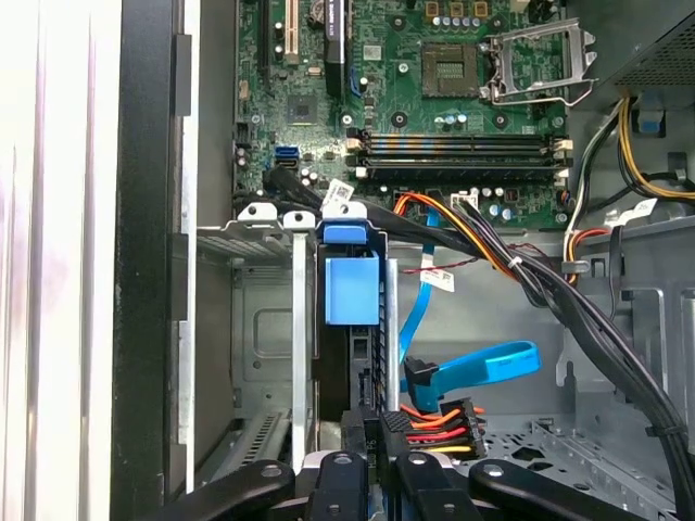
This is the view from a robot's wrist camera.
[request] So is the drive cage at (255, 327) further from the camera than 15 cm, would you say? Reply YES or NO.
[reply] YES
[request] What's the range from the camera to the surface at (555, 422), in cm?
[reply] approx. 32.1 cm
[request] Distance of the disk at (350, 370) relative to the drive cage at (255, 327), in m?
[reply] approx. 0.164 m
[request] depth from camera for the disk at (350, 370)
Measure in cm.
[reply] approx. 17.2 cm
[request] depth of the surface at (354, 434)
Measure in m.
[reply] approx. 0.144 m
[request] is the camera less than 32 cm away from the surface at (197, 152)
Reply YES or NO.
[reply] YES
